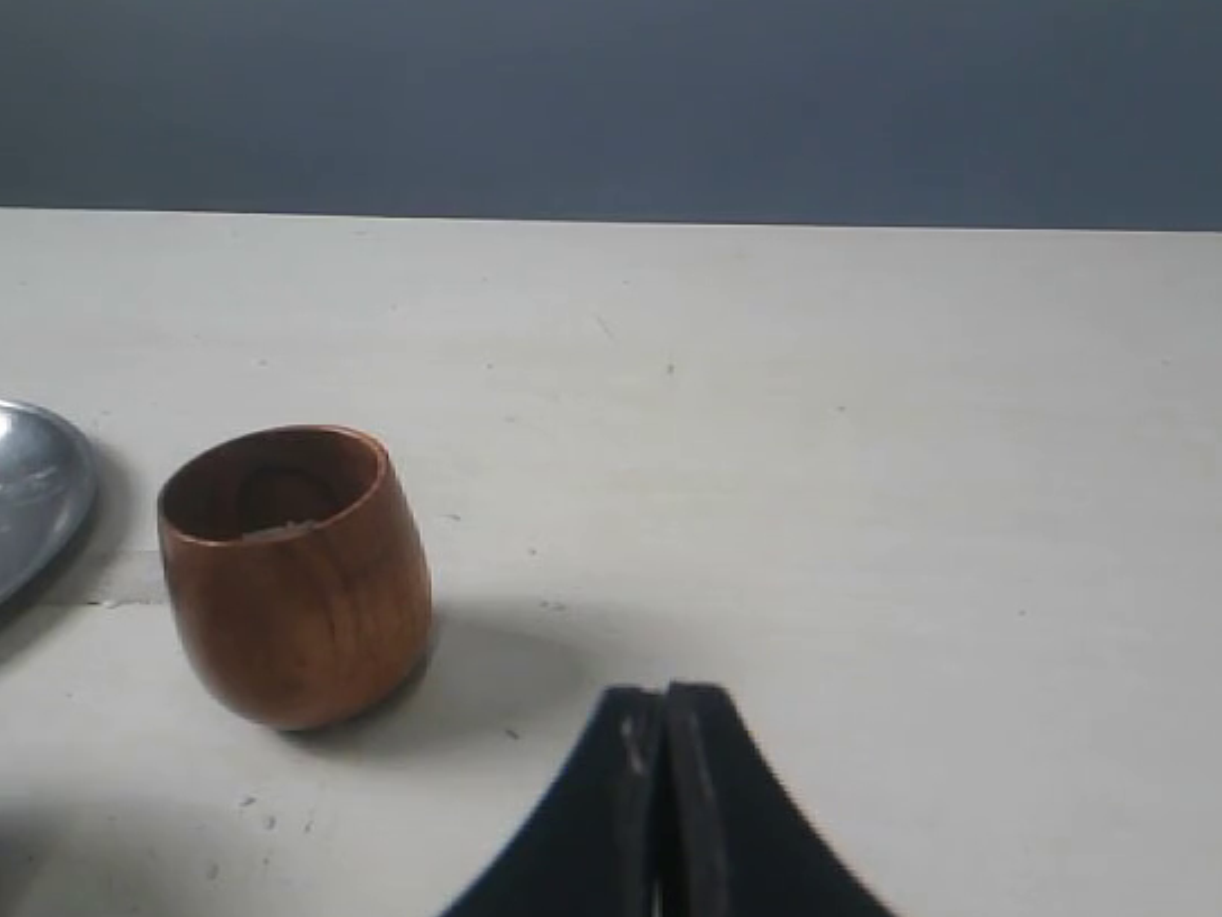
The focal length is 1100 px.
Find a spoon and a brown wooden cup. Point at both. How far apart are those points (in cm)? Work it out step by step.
Spoon: pixel (25, 459), depth ≈ 47.4 cm
Brown wooden cup: pixel (299, 583), depth ≈ 30.8 cm
Offset across the image ≈ 17.5 cm
Depth offset = 47.4 − 30.8 = 16.6 cm
Straight-line distance = √(offset across the image² + depth offset²) = √(17.5² + 16.6²) = 24.1 cm
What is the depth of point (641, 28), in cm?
81.7
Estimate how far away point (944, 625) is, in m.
0.38
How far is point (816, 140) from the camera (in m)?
0.85
